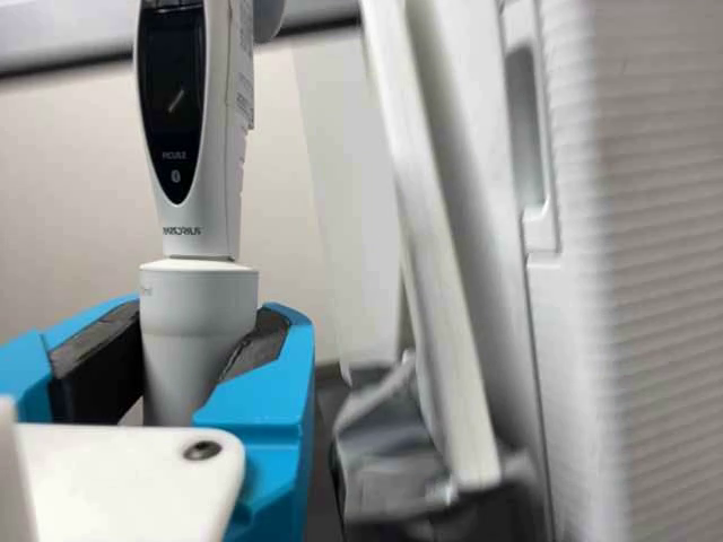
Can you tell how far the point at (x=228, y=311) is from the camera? ~4 inches.
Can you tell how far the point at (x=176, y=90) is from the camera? ~4 inches.
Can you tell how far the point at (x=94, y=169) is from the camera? ~35 inches.
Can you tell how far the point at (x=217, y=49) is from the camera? ~4 inches.
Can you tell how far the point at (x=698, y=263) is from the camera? ~8 inches.
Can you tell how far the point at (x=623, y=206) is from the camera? ~8 inches.
